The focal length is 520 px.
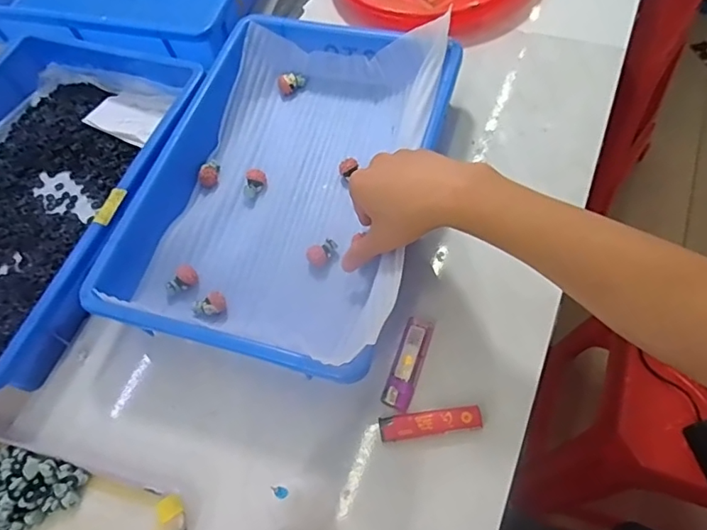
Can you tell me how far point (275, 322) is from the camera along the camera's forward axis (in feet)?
1.476

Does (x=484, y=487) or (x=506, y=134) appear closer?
(x=484, y=487)

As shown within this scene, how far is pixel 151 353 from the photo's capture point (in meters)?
0.462

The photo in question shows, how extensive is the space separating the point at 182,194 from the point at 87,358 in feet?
0.586

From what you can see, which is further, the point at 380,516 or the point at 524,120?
the point at 524,120

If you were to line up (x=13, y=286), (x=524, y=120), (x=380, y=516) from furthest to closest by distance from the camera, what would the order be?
(x=524, y=120), (x=13, y=286), (x=380, y=516)

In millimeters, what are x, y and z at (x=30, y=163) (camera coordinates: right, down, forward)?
(-352, -109, 570)

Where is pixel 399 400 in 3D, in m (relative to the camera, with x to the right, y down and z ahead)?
(0.036, 0.109, 0.406)

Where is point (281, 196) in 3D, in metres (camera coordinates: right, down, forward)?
(-0.072, -0.066, 0.520)

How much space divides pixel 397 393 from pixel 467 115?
31.5 cm

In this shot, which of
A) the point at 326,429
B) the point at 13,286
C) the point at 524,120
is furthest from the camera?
the point at 524,120

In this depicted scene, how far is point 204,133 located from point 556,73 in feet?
1.266

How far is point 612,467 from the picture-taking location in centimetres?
73.6

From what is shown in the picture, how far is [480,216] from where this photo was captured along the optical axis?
345 mm

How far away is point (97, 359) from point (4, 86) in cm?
35.2

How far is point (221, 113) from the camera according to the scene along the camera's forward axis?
0.553 meters

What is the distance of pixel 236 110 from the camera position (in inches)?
22.05

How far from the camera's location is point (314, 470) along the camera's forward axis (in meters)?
0.395

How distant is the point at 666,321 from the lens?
0.305m

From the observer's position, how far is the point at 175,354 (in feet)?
1.506

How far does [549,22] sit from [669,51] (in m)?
0.540

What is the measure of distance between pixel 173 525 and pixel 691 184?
151.5cm
